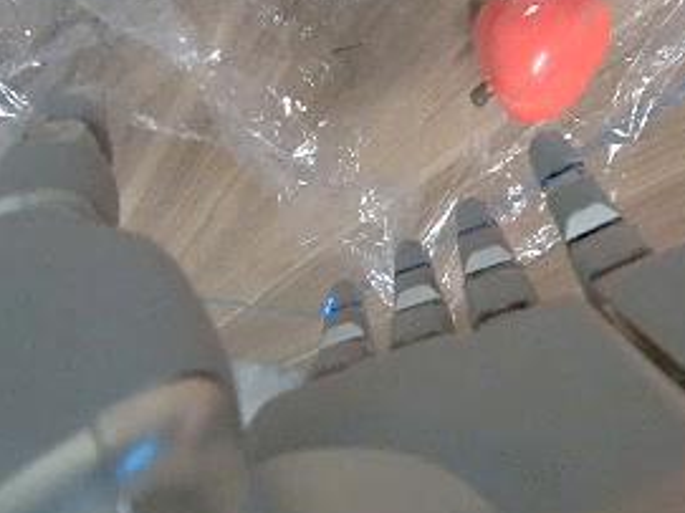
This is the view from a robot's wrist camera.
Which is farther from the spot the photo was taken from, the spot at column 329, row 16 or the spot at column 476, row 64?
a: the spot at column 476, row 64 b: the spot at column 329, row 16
a

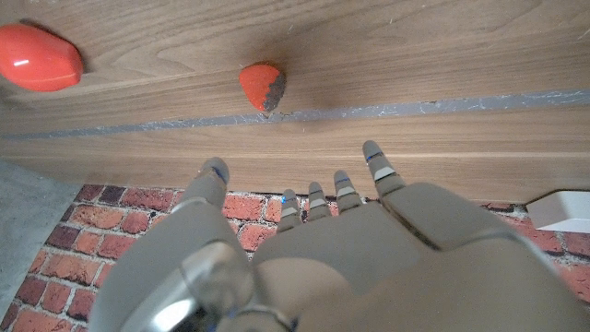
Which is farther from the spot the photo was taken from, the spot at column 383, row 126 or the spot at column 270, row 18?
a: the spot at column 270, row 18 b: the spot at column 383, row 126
b

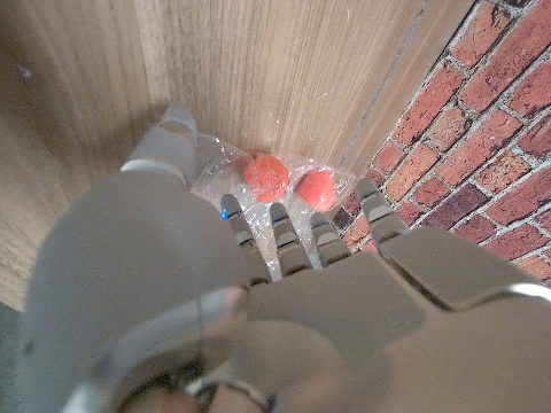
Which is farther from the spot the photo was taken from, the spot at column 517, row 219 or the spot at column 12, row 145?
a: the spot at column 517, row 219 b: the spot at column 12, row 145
a

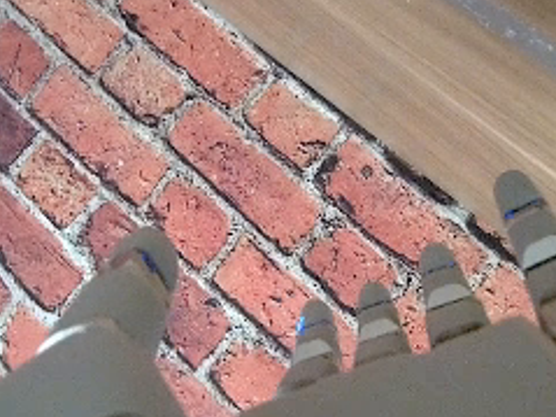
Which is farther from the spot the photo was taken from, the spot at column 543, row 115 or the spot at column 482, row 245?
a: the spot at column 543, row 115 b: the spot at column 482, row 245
b

